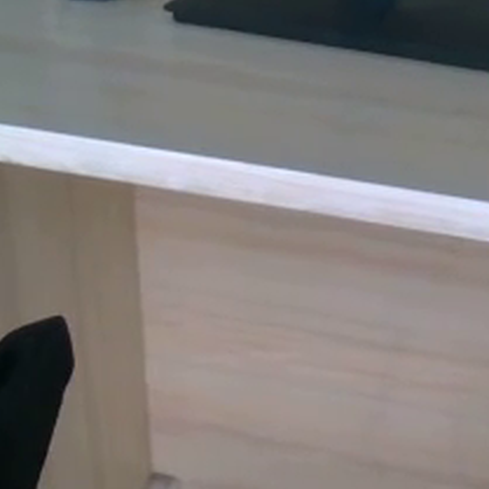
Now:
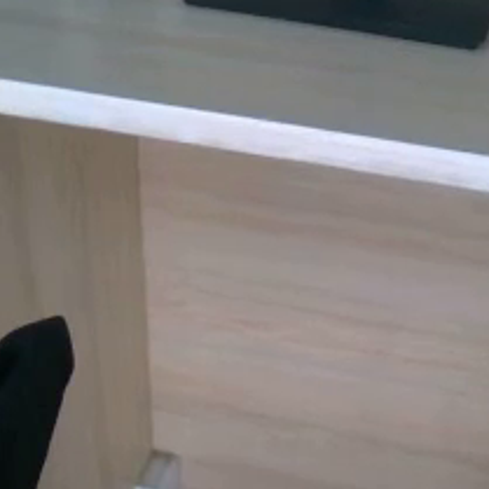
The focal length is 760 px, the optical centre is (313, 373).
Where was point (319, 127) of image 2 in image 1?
[319, 171]
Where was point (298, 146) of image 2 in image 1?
[295, 193]
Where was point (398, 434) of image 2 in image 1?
[406, 458]
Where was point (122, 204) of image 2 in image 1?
[116, 225]
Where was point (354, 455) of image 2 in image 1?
[360, 479]
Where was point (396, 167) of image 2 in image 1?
[407, 217]
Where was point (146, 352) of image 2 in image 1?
[143, 374]
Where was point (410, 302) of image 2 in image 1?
[419, 325]
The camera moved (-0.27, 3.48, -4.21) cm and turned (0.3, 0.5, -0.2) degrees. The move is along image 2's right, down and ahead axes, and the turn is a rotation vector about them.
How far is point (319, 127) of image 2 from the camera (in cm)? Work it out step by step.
In image 1: (319, 171)
Lens distortion: small
With the camera's turn undone = (319, 171) rotated by (-0.3, -0.5, 0.2) degrees = (313, 175)
Parallax in y = 175 − 127 = 48 px
Pixels from centre = 175 − 373 = -198 px
Depth = (focal length × move down − pixels from centre × move ahead) / parallax = (760 × 3.48 − (-198) × (-4.21)) / 48 = (2644.8 − 833.58) / 48 = 1811.22 / 48 = 37.7 cm
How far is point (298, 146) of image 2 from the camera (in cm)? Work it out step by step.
In image 1: (295, 193)
Lens distortion: small
With the camera's turn undone = (295, 193) rotated by (-0.3, -0.5, 0.2) degrees = (289, 197)
Parallax in y = 197 − 146 = 51 px
Pixels from centre = 197 − 373 = -176 px
Depth = (focal length × move down − pixels from centre × move ahead) / parallax = (760 × 3.48 − (-176) × (-4.21)) / 51 = (2644.8 − 740.96) / 51 = 1903.84 / 51 = 37.3 cm
